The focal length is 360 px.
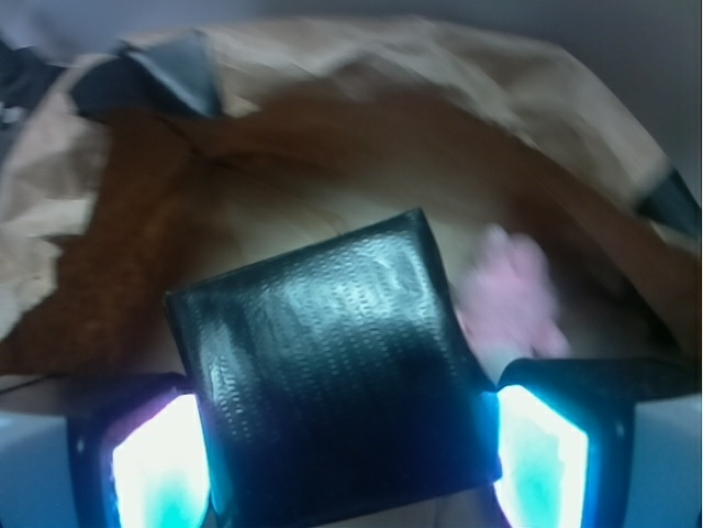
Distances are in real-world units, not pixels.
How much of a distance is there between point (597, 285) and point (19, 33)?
1.248ft

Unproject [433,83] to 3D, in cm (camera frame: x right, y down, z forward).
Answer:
(2.9, -5.4, 10.3)

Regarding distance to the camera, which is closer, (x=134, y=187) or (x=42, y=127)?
(x=42, y=127)

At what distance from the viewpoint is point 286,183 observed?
0.645ft

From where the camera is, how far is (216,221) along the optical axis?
0.643 ft

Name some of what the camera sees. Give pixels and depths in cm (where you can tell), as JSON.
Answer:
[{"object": "pink plush toy", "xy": [509, 297], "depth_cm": 15.0}, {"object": "black box", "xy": [331, 364]}]

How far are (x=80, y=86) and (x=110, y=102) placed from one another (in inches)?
0.41

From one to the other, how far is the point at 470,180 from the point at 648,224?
8.8 centimetres

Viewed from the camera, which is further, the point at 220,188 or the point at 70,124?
the point at 220,188

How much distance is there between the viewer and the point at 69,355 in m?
0.17

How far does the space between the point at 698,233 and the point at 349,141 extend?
133 millimetres

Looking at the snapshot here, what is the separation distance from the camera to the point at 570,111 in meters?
0.10

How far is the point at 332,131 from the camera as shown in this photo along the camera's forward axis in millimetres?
165

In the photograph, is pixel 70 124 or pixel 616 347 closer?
pixel 70 124

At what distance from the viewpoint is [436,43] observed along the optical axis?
99 millimetres

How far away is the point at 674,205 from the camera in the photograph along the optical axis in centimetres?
8.3

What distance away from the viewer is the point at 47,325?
156 mm

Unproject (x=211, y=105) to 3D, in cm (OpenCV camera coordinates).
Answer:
(-3.3, -4.4, 9.6)
